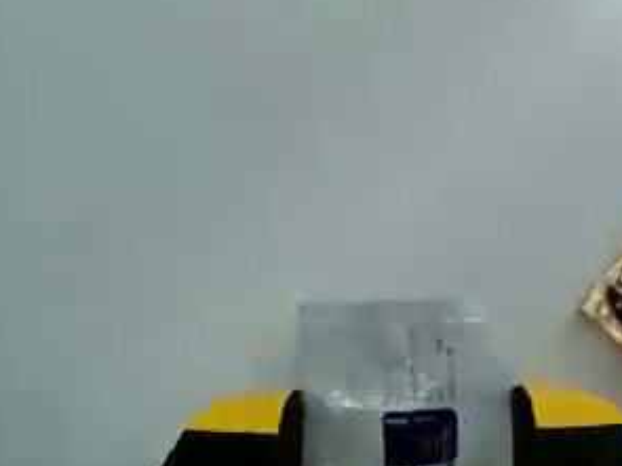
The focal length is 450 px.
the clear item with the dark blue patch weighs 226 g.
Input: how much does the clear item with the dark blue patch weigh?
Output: 226 g
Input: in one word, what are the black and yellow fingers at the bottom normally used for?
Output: gripping
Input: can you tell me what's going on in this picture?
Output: a gripper with black and yellow fingers is over a plain grey surface, with a clear, shiny item with a dark blue patch between the fingers and a brownish thing at the right edge.
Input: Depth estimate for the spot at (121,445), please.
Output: About 0.138 metres
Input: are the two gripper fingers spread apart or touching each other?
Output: spread apart
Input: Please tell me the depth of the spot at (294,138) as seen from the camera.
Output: About 0.161 metres
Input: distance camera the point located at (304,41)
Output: About 0.175 metres
